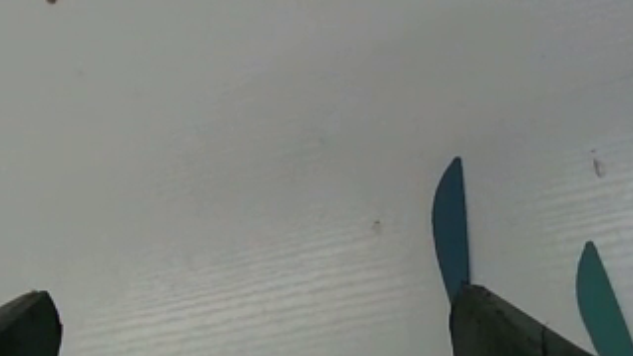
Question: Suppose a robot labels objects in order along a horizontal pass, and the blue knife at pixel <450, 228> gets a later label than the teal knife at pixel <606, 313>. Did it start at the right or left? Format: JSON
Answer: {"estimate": "right"}

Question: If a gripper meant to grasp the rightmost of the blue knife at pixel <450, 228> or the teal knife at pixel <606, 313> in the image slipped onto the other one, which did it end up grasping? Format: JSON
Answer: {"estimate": "the blue knife"}

